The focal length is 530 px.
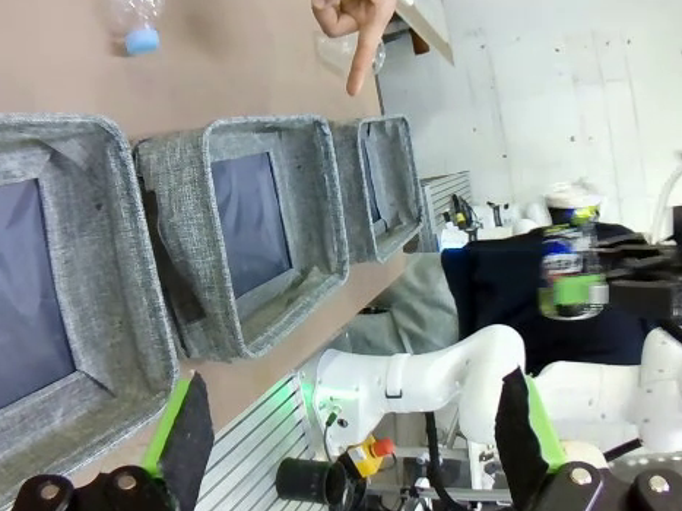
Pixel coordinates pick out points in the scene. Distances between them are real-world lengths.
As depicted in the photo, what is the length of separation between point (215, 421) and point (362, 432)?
54.5 centimetres

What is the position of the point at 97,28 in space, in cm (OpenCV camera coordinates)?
(-22.5, -21.1, 42.5)

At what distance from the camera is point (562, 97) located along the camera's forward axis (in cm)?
318.9

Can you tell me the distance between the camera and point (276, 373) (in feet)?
2.171

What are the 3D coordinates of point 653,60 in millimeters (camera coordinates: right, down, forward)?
(2038, -1254, 2868)

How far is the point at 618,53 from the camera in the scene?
9.706ft

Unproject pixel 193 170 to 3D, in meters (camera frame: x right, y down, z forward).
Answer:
(-0.122, -0.071, 0.425)

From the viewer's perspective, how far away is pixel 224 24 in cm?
61.3

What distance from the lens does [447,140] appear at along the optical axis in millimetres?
3587

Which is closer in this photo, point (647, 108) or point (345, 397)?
point (345, 397)

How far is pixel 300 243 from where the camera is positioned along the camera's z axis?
713 millimetres

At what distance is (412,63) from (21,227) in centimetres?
354.9

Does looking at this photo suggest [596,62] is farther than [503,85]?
No

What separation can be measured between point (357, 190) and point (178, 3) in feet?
1.193

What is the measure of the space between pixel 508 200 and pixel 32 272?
3460 mm

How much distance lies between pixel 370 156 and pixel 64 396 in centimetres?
75.7

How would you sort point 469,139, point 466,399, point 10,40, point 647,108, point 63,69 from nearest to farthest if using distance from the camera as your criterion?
point 10,40, point 63,69, point 466,399, point 647,108, point 469,139

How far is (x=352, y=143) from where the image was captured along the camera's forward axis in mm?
749

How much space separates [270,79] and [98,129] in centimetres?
40.4

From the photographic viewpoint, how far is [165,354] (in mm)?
383

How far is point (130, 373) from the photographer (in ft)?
1.321

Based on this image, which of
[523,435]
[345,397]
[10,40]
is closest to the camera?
[523,435]

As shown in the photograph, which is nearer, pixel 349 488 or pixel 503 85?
pixel 349 488
